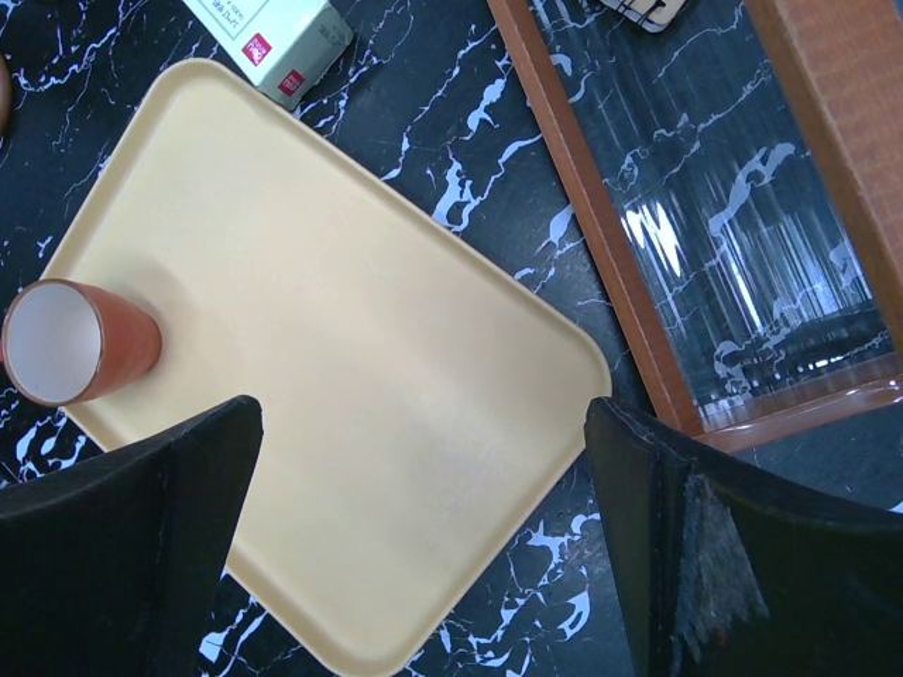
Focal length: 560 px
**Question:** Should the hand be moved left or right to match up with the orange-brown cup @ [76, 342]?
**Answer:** Should be left.

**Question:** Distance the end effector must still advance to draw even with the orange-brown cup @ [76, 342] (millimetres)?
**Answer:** The orange-brown cup @ [76, 342] is 95 mm ahead.

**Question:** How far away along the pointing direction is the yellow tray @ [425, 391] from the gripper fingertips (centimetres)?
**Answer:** Around 8.1 cm to go.

